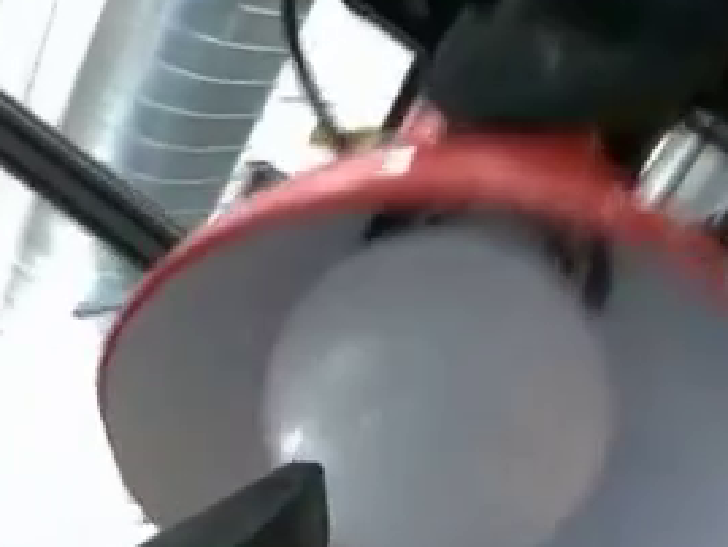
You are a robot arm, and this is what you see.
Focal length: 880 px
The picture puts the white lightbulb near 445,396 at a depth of 15 cm.
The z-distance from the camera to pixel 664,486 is 15 cm.
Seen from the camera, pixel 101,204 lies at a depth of 64 cm.
